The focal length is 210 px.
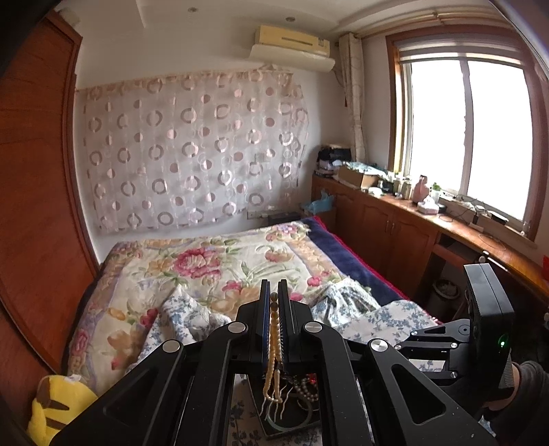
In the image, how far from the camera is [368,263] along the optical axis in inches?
66.16

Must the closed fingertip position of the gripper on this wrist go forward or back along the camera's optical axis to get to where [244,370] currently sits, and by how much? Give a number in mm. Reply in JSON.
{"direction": "back", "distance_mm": 67}

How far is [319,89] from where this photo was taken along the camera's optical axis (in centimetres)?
187.1

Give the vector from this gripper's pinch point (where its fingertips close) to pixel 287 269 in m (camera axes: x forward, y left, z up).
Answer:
(0.940, -0.068, -0.148)

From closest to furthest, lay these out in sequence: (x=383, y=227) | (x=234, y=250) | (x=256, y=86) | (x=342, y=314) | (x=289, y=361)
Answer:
(x=289, y=361) < (x=342, y=314) < (x=234, y=250) < (x=383, y=227) < (x=256, y=86)

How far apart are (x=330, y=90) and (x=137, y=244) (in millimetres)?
2377

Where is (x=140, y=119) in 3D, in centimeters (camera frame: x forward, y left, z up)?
(139.7, 118.3, 100.8)

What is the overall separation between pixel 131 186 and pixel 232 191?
3.299 feet

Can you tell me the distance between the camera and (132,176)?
1.570 m

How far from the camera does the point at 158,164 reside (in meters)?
1.635

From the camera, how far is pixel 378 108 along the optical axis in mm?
1634

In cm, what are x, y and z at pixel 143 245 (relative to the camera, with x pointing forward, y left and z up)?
(116.1, 83.1, -7.7)

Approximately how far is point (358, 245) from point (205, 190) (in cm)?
149.8

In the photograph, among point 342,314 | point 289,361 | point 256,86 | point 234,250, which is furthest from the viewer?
point 256,86

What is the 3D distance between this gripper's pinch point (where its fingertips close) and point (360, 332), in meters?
0.357

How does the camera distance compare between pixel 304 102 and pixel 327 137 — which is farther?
pixel 327 137

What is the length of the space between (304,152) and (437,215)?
1.471m

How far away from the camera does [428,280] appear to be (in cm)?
124.3

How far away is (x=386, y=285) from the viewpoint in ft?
3.006

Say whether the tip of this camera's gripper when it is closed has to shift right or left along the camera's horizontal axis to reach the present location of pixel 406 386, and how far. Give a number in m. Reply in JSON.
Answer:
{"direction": "right", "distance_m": 0.043}

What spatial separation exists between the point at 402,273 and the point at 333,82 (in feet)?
6.878

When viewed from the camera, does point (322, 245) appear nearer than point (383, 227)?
Yes

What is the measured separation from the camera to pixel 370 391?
49mm

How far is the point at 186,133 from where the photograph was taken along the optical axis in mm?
1624

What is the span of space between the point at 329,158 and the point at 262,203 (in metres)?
0.850

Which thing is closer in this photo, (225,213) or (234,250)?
(234,250)

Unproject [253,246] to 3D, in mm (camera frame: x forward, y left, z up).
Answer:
(1279, 128, -81)
